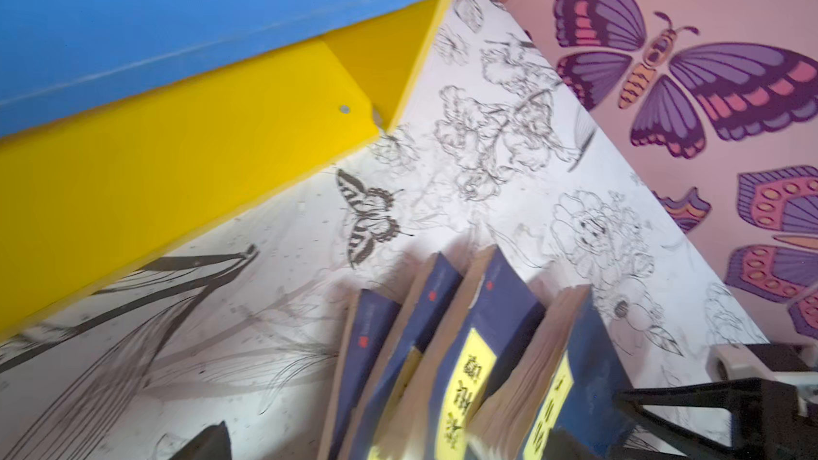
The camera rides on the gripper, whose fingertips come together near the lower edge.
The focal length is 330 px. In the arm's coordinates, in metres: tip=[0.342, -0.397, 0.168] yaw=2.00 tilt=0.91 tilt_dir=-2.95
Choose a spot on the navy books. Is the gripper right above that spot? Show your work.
Navy books: pixel (492, 360)
Going straight down, the gripper lands at: (329, 430)
Error right in the picture ≈ 0.114 m
Error up in the picture ≈ 0.040 m
Picture right, in the arm's axes = (cos(yaw), sin(yaw)) = (cos(2.00), sin(2.00)) = (-0.416, 0.909)
Picture up, in the arm's axes = (-sin(yaw), cos(yaw)) = (-0.909, -0.416)
Move = error right * picture right + error up * picture up = 0.114 * (-0.416, 0.909) + 0.040 * (-0.909, -0.416) = (-0.084, 0.087) m
Goal = tip + move = (0.342, -0.397) + (-0.084, 0.087) = (0.258, -0.310) m
Distance to move = sqrt((-0.084)^2 + 0.087^2) = 0.121 m
Lined up (within 0.02 m)? 0.121 >= 0.02, so no
